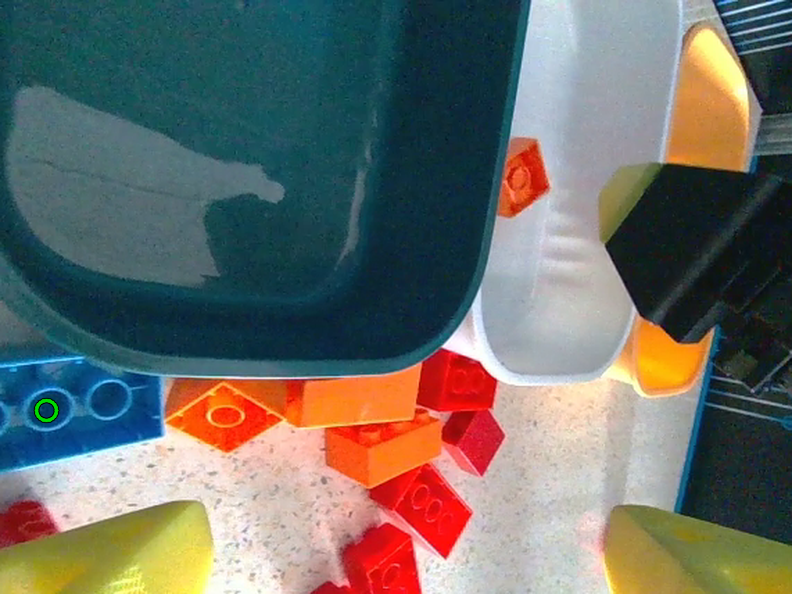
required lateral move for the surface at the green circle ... left
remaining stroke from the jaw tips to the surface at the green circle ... 2 in
